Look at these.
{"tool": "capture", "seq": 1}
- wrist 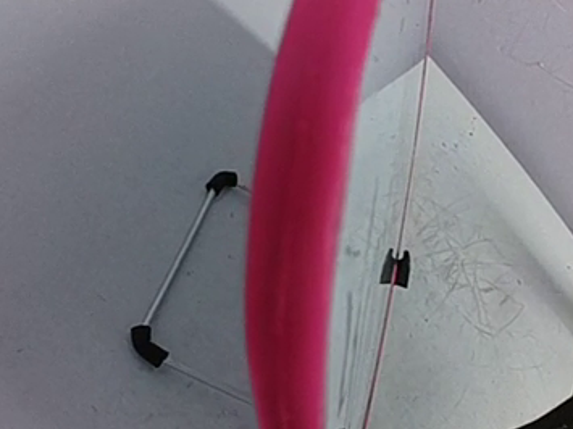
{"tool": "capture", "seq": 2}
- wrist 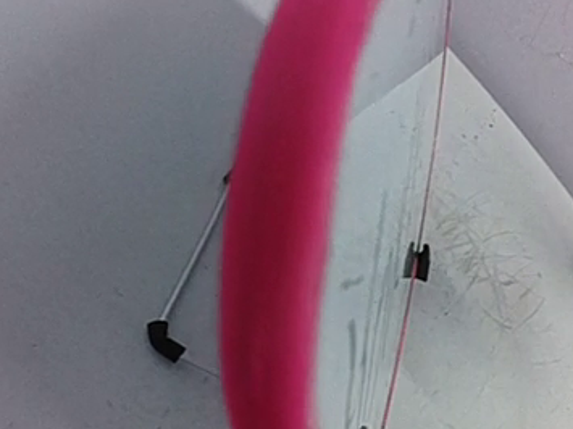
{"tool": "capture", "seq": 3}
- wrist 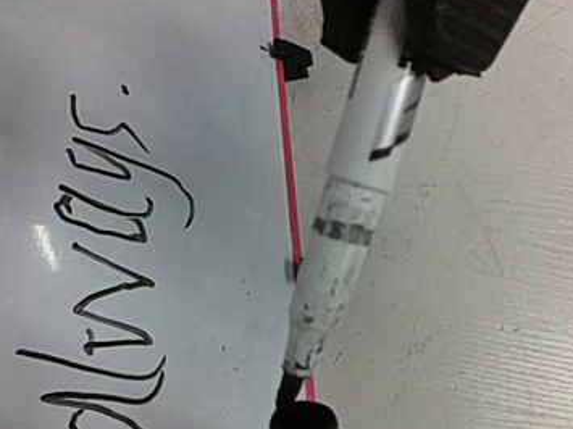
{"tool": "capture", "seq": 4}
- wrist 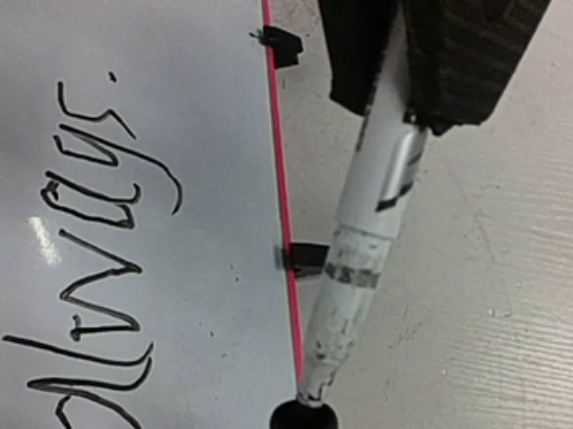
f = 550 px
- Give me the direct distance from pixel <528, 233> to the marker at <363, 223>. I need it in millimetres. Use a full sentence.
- The vector from pixel <528, 233> to the marker at <363, 223> has a length of 271 mm.
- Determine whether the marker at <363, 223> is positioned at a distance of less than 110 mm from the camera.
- yes
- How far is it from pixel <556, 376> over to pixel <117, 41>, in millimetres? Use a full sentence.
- Going straight from pixel <556, 376> to pixel <117, 41> covers 308 mm.
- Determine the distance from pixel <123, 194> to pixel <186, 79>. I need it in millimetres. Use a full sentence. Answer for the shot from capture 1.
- Pixel <186, 79> lies at a distance from pixel <123, 194> of about 134 mm.
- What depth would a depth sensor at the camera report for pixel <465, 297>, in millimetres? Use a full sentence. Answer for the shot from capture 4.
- Seen from the camera, pixel <465, 297> lies at a depth of 307 mm.
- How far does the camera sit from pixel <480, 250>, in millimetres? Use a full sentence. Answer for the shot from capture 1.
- The camera is separated from pixel <480, 250> by 550 mm.
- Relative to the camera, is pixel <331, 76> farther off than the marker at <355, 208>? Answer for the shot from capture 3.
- yes
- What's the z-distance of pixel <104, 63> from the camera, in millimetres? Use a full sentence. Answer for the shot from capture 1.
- The camera sees pixel <104, 63> at a depth of 393 mm.
